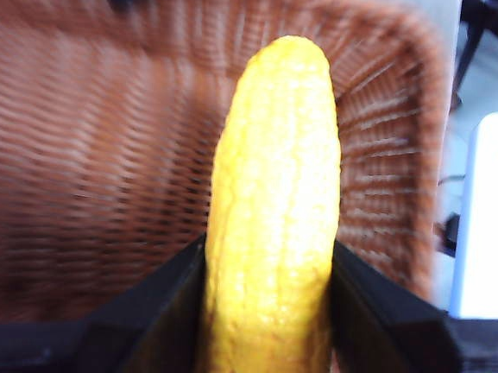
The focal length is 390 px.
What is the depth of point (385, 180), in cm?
20.2
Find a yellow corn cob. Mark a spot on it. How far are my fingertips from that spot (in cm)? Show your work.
Where the fingertips would meet: at (263, 245), depth ≈ 13.3 cm
Yellow corn cob: at (274, 218), depth ≈ 9.9 cm
Ahead = object depth - fingertip depth = 9.9 - 13.3 = -3.4 cm
Right of the fingertips ≈ 0.3 cm
Down from the fingertips ≈ -1.4 cm
Straight-line distance = √(ahead² + right² + down²) = √((-3.4)² + 0.3² + (-1.4)²) = 3.7 cm
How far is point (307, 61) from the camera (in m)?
0.114
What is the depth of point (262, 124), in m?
0.105
